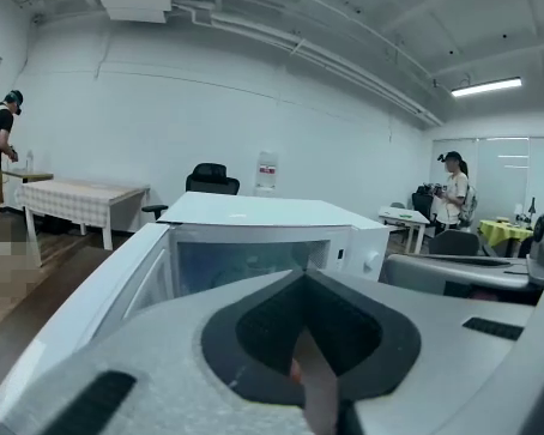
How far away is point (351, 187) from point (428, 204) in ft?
6.040

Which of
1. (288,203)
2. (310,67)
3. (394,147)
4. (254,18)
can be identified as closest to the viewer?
(288,203)

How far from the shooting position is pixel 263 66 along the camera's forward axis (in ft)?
6.459

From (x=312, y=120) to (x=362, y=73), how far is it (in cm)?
104.4

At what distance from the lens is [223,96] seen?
6.533ft

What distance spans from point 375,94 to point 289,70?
5.853 ft

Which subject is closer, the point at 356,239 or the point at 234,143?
the point at 356,239

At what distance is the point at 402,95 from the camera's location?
2056 mm

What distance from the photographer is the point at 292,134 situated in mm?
2346

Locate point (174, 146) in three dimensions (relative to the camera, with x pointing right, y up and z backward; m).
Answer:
(-1.232, 0.818, -2.033)

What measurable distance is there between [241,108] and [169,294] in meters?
2.389

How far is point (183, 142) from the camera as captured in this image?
204.5cm

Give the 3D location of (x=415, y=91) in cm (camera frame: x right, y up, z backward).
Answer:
(292.7, 251.7, -241.6)

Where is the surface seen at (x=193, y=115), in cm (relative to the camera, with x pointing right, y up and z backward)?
(-102.3, 121.6, -197.8)

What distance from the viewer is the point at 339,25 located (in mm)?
1546

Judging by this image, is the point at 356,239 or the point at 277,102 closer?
the point at 356,239

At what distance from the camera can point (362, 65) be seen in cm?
203.0

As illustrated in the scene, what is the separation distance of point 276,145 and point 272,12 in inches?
76.46

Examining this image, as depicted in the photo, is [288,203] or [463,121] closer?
[288,203]

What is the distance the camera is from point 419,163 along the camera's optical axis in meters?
3.232

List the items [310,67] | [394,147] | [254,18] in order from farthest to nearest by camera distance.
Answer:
[394,147] → [310,67] → [254,18]

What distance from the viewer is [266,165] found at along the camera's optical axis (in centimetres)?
228.9

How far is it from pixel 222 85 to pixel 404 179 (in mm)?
3843
